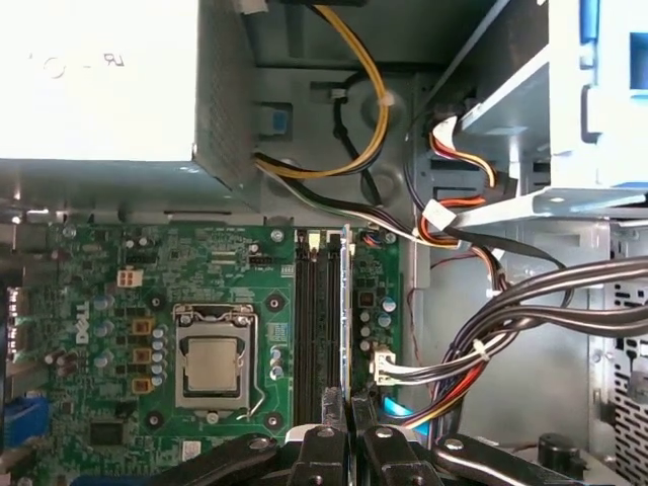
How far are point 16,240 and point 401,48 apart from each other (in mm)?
252

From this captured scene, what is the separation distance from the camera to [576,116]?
117mm

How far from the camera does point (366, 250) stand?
0.260 metres

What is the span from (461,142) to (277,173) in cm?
10.5

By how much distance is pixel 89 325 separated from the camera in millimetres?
253

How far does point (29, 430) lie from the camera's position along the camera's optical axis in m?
0.237

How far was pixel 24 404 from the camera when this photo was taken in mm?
241

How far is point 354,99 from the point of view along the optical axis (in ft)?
0.897

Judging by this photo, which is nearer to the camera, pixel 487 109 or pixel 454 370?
pixel 487 109

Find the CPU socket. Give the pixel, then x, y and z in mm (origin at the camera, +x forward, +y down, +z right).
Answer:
(214, 368), at (249, 74, -67)

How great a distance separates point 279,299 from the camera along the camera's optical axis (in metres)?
0.257

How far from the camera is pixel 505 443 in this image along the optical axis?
284mm

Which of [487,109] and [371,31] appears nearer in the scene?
[487,109]

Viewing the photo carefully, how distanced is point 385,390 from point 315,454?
177mm

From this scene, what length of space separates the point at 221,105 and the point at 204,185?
0.032 metres

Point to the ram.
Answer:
[346,305]

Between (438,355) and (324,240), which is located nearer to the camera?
(324,240)

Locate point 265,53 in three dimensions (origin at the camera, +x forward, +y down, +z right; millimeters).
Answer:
(257, -126, -37)

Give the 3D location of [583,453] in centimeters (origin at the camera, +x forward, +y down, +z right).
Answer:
(26.1, 13.5, 17.2)
